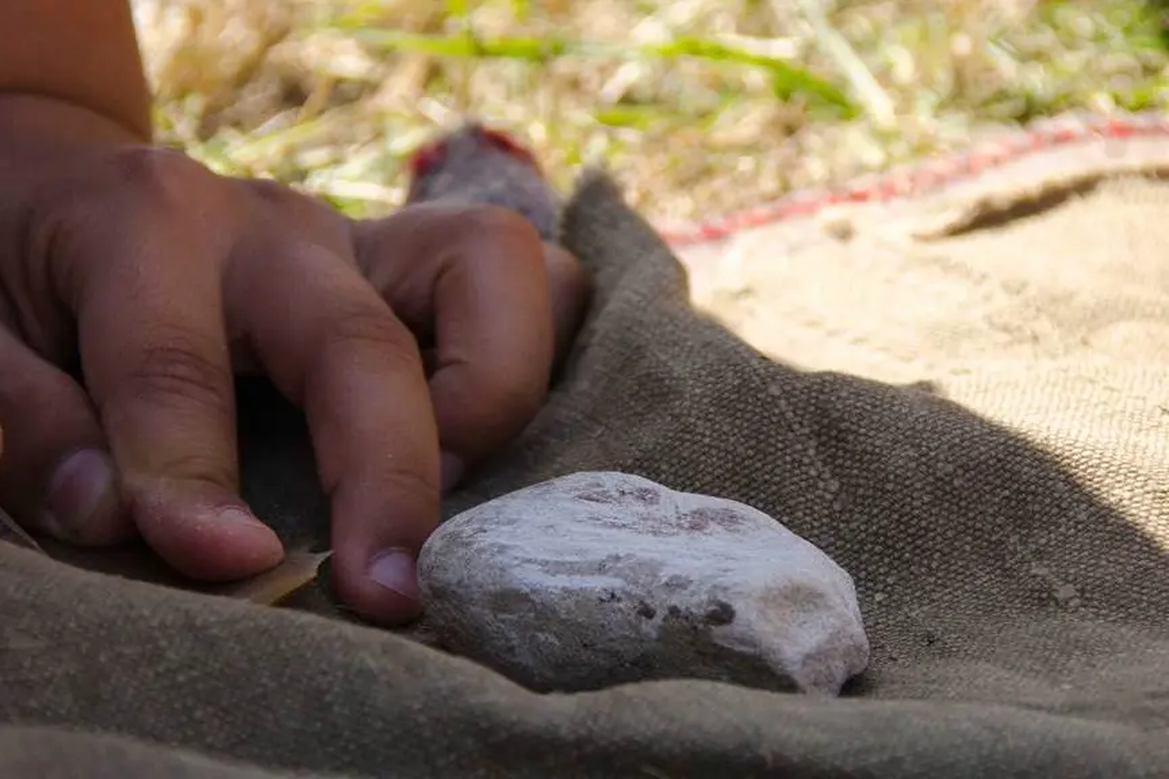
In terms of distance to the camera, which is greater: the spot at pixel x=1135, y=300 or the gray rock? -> the spot at pixel x=1135, y=300
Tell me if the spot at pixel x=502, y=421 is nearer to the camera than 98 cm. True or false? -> true
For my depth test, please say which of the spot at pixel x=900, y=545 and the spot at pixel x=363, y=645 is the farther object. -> the spot at pixel x=900, y=545
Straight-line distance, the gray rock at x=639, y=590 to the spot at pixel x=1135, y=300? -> 23.9 cm
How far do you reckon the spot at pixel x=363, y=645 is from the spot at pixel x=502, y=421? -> 14.5 cm
